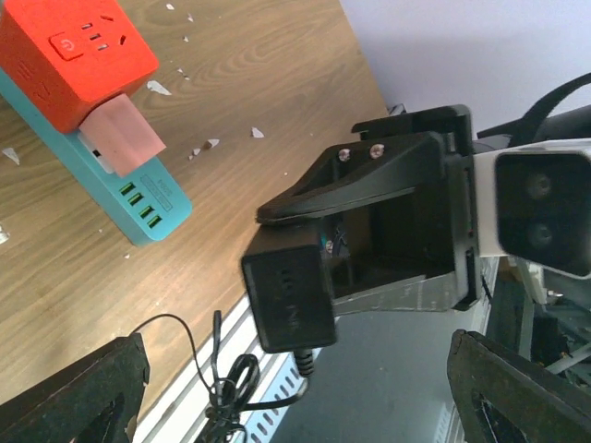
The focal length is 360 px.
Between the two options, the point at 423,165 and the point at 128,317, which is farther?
the point at 128,317

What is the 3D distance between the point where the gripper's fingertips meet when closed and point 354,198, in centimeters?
7.0

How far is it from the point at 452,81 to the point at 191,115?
0.496 meters

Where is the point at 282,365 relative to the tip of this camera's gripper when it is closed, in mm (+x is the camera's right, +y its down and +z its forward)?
(-14, 120, 301)

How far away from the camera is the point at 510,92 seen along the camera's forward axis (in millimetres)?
602

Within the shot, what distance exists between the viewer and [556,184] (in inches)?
4.79

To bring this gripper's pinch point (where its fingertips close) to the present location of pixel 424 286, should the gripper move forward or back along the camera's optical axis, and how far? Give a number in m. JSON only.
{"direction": "forward", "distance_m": 0.065}

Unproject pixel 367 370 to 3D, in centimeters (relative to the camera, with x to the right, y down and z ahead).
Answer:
(10.3, 20.3, 50.5)

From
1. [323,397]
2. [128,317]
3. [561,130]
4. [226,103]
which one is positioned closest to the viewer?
[561,130]

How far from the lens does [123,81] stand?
8.42 inches

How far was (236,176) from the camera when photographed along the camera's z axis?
0.388 m

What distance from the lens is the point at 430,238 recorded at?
6.79 inches

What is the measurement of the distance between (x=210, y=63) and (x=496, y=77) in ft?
1.585

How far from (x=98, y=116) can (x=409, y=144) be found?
0.183m

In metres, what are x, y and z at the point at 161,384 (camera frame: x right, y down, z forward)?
(-0.110, 0.132, 0.297)

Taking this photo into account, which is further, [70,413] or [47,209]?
[47,209]

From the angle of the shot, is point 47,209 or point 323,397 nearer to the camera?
point 47,209

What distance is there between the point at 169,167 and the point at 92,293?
4.96 inches

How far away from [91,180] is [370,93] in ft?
1.672

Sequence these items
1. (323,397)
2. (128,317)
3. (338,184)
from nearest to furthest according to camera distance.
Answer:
(338,184) → (128,317) → (323,397)

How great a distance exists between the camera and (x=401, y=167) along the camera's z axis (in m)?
0.149

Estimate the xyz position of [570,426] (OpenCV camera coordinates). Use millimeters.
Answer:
(42, 30, 54)

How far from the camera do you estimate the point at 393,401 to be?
0.537 metres

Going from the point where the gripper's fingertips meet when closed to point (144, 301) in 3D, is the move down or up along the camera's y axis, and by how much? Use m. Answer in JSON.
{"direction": "down", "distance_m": 0.028}

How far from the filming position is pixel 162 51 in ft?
1.121

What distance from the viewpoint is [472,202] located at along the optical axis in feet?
0.561

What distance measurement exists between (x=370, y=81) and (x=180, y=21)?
38.0 cm
